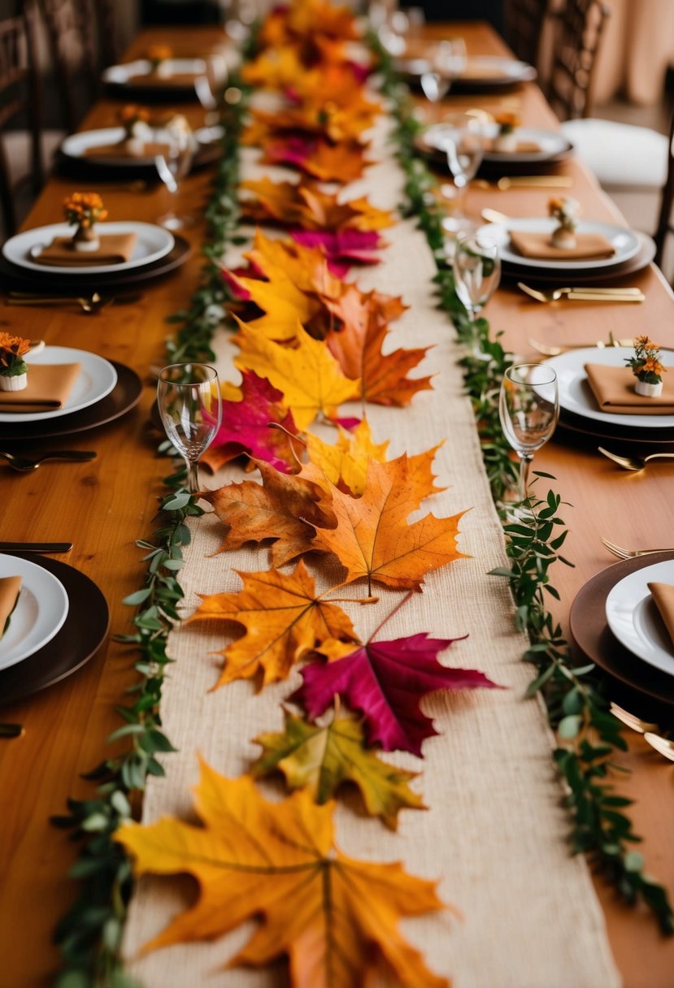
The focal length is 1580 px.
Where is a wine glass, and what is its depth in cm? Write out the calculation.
Location: (528, 412)
Edge pixels: (522, 501), (532, 364)
Size in the image = √((532 - 522)² + (501 - 364)²) = 137 px
Physical size ≈ 17.2 cm
Distance from the camera = focal length · physical size / size in the image = 1580 · 17.2 / 137 = 198.4 cm
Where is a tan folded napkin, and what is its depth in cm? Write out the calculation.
Location: (84, 257)
Edge pixels: (32, 257), (133, 246)
Size in the image = √((133 - 32)² + (257 - 246)²) = 102 px
Physical size ≈ 16.9 cm
Distance from the camera = focal length · physical size / size in the image = 1580 · 16.9 / 102 = 261.8 cm
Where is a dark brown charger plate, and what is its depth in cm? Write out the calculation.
Location: (584, 275)
Edge pixels: (503, 277), (654, 257)
Size in the image = √((654 - 503)² + (277 - 257)²) = 152 px
Physical size ≈ 25.2 cm
Distance from the camera = focal length · physical size / size in the image = 1580 · 25.2 / 152 = 261.9 cm
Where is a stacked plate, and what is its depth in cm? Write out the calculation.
Location: (576, 268)
Edge pixels: (477, 232), (654, 256)
Size in the image = √((654 - 477)² + (256 - 232)²) = 179 px
Physical size ≈ 29.7 cm
Distance from the camera = focal length · physical size / size in the image = 1580 · 29.7 / 179 = 262.2 cm
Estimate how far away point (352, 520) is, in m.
1.92
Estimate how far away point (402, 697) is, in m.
1.72
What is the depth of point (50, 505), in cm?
203.8
